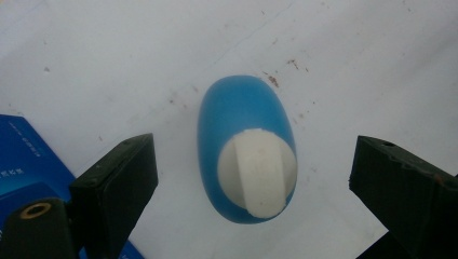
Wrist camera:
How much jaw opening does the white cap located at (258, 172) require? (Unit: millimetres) 31 millimetres.
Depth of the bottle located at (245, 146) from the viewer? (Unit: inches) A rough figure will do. 4 inches.
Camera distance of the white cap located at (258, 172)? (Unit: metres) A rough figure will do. 0.09 metres.
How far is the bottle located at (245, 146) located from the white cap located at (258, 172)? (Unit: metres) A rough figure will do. 0.01 metres.
